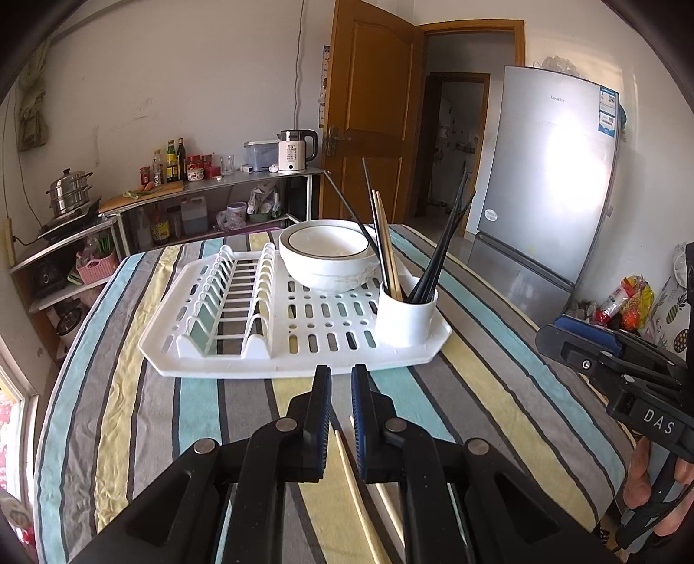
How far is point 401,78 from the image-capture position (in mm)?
1282

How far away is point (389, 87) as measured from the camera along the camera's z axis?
4.244 ft

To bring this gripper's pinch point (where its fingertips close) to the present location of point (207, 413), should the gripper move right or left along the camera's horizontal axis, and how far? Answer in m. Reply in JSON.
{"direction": "left", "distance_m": 0.132}

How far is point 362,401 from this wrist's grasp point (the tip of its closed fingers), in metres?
0.040

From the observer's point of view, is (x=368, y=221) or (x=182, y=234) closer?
(x=182, y=234)

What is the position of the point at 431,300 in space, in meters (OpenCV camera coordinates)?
(0.101, -0.004, 0.297)

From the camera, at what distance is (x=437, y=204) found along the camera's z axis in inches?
132.89

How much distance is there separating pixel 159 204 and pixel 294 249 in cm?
131.7

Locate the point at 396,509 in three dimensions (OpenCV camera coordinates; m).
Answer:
(0.041, 0.162, 0.161)

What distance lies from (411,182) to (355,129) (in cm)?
71.1

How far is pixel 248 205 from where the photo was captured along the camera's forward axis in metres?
1.507

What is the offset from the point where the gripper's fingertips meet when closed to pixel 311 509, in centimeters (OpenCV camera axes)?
(-2.5, 12.5, 3.0)

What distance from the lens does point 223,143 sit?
50.40 inches

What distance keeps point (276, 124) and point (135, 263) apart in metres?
1.428

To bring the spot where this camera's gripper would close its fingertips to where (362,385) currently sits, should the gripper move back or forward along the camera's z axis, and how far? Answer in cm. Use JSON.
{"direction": "back", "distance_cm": 2.9}

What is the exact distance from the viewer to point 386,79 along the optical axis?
1.244 m

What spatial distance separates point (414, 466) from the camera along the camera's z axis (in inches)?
2.38

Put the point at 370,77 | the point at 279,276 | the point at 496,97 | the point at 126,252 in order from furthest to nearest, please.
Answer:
the point at 496,97
the point at 370,77
the point at 126,252
the point at 279,276

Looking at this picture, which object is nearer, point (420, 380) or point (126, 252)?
point (420, 380)

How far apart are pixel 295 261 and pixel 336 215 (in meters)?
1.404

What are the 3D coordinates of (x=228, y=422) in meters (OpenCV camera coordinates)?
(-0.109, 0.112, 0.216)

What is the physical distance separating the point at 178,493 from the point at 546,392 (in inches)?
15.03

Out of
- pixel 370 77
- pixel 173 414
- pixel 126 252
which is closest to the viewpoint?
pixel 173 414

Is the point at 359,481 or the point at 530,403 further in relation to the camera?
the point at 530,403

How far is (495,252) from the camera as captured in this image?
3.120 ft

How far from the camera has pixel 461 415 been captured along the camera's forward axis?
24.1cm

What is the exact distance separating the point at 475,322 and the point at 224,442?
14.43 inches
